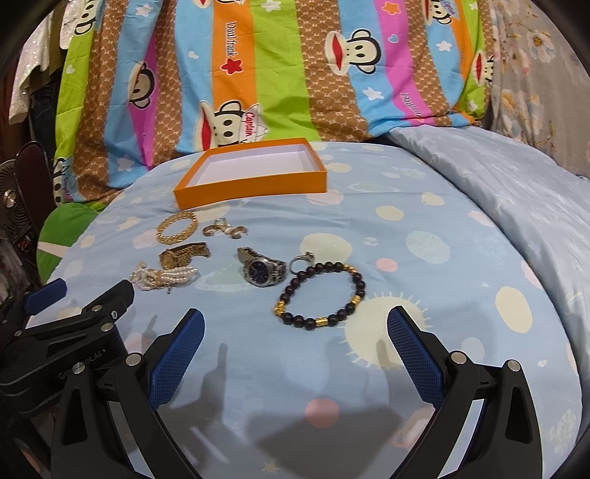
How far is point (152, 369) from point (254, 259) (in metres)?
0.129

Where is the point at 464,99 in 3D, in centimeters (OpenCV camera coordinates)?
(70.8, -62.8, 61.0)

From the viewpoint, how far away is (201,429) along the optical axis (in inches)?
3.81

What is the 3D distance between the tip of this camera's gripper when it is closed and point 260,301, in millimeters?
51

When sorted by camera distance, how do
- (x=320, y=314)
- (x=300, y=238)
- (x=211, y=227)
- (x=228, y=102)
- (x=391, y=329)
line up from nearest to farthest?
(x=391, y=329) → (x=320, y=314) → (x=300, y=238) → (x=211, y=227) → (x=228, y=102)

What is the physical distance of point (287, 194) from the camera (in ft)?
0.959

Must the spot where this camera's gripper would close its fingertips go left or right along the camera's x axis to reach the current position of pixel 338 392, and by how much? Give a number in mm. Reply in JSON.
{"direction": "right", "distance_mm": 24}

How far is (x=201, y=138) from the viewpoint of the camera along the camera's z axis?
0.560 meters

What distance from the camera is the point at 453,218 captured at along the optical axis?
24.2 cm

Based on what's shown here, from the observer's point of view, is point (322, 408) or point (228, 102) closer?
point (322, 408)

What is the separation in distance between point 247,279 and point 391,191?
233 mm

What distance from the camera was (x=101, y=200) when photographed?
19.64 inches

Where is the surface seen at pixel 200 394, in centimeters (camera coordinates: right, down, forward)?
(-6.1, 9.4, 11.5)

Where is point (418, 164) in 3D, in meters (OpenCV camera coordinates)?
(0.244, -0.166, 0.387)

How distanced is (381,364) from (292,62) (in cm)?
75.5

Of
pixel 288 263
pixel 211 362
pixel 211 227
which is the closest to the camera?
pixel 211 362

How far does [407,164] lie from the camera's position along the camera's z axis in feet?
1.275

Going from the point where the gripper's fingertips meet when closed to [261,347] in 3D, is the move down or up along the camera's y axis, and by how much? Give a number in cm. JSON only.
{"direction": "down", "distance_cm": 3.0}

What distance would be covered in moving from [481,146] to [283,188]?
58.4cm

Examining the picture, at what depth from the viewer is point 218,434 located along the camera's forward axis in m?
0.096

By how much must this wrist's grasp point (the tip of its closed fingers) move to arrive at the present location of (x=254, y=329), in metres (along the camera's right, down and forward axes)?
(-0.031, 0.021, 0.024)

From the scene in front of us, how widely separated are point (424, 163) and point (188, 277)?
0.465m

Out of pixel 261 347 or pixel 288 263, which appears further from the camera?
pixel 288 263

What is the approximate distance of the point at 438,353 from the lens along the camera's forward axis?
6.9 cm

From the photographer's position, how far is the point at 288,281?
0.185 metres

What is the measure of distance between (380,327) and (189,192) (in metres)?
0.272

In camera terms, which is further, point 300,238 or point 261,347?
point 300,238
